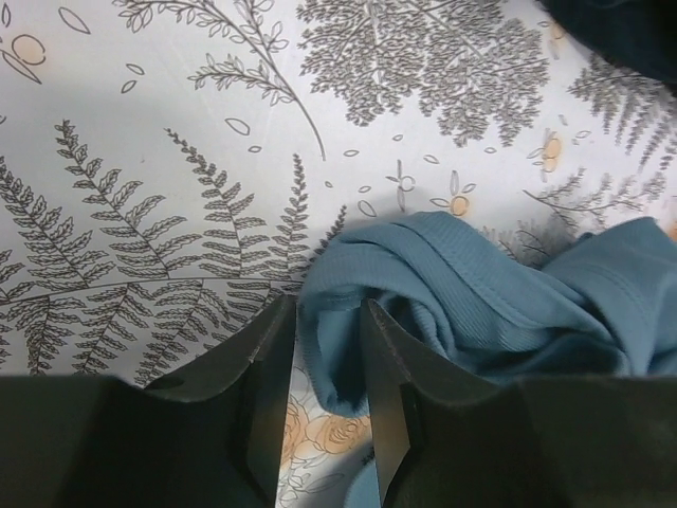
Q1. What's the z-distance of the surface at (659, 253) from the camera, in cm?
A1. 19.2cm

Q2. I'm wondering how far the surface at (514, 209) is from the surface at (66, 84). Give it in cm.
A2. 18.8cm

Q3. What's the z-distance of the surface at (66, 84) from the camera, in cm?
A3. 11.5cm

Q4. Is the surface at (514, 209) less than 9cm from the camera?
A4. no

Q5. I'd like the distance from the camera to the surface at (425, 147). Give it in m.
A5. 0.171m

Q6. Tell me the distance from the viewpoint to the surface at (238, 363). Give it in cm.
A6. 8.7cm

